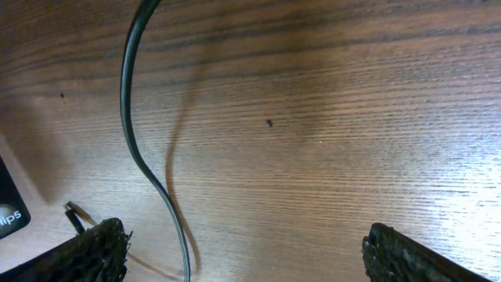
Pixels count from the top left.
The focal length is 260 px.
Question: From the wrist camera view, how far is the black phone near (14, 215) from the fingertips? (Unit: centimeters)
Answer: 23.3

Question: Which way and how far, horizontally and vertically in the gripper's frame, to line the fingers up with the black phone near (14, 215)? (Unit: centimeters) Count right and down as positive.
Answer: (-19.9, 7.5)

